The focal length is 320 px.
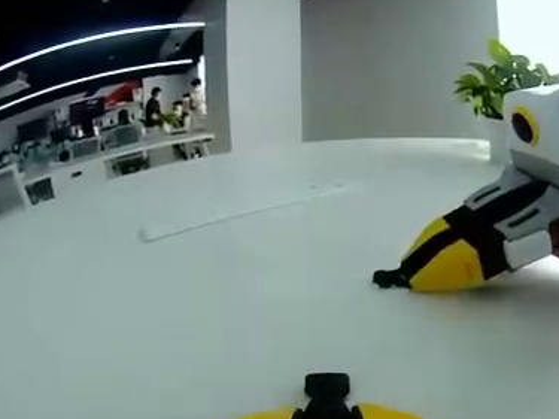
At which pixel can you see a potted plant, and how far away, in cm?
(500, 78), 62.2 cm

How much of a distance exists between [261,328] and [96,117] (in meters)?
4.467

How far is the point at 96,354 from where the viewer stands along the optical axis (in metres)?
0.157

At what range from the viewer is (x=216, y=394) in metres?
0.129

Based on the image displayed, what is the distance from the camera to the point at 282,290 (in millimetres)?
213

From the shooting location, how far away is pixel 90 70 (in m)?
4.304

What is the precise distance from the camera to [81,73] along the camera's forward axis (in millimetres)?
4266

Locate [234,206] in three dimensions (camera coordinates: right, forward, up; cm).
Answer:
(-5.8, 40.5, 0.4)

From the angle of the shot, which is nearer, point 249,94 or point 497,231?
point 497,231

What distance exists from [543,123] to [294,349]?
0.208m

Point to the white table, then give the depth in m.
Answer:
[124, 334], 0.176 m

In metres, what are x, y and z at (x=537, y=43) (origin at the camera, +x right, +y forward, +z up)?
(1.697, 1.406, 1.266)

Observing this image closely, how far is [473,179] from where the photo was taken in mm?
496

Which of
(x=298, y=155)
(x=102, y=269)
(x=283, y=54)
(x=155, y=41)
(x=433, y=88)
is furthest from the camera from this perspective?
(x=155, y=41)

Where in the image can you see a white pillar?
(261, 43)

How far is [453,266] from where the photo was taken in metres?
0.174

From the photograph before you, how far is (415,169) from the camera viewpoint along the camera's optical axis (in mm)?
572

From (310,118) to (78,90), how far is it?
14.003 feet

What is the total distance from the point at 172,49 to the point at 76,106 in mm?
1944

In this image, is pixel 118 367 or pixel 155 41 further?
pixel 155 41
